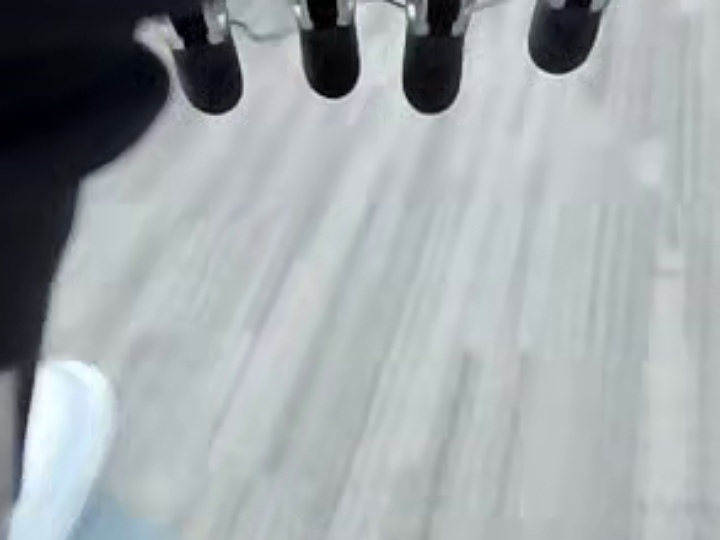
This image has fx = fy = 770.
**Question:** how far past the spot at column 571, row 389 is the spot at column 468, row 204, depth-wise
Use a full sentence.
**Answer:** Seen from the camera, the spot at column 468, row 204 lies further off than the spot at column 571, row 389 by about 8.4 in.

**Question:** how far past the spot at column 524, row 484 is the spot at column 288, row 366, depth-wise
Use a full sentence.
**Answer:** Seen from the camera, the spot at column 288, row 366 lies further off than the spot at column 524, row 484 by about 8.6 in.

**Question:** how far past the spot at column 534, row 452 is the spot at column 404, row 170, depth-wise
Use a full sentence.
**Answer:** Seen from the camera, the spot at column 404, row 170 lies further off than the spot at column 534, row 452 by about 12.8 in.

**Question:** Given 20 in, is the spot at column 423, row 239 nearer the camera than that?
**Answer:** no

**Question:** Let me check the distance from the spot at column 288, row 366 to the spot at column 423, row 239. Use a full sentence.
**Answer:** The spot at column 423, row 239 lies at a distance from the spot at column 288, row 366 of about 9.1 in.

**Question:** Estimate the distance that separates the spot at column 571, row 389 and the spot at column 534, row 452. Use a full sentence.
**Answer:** Measured in 3D, the distance from the spot at column 571, row 389 to the spot at column 534, row 452 is 2.9 in.

